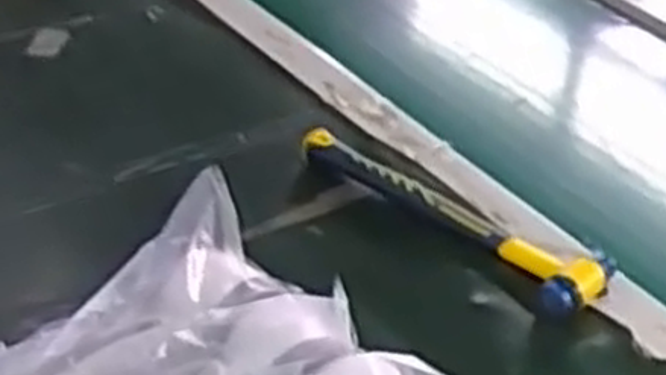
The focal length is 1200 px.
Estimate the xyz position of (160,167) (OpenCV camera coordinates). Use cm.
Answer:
(-12.0, -1.3, 86.1)

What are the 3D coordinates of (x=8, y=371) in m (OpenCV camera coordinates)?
(-0.159, 0.091, 0.612)

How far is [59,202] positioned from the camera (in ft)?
2.635

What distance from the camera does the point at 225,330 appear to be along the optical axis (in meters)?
0.619

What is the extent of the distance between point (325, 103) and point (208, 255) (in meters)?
0.301

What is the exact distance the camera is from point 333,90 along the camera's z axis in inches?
37.72

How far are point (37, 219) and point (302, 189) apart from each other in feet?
0.575

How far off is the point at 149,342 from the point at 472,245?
0.818 feet

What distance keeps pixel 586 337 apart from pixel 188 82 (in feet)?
1.312

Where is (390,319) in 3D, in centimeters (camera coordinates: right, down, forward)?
(3.5, 8.0, 72.5)

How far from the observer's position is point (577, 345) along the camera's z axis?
0.717 meters

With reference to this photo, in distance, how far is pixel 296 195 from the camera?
83.0 cm

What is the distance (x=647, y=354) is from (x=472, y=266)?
0.415 ft

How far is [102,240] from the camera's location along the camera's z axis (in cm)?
79.8

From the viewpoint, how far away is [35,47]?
0.997 m

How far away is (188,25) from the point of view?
1039 mm

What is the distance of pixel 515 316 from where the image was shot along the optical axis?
0.732 m
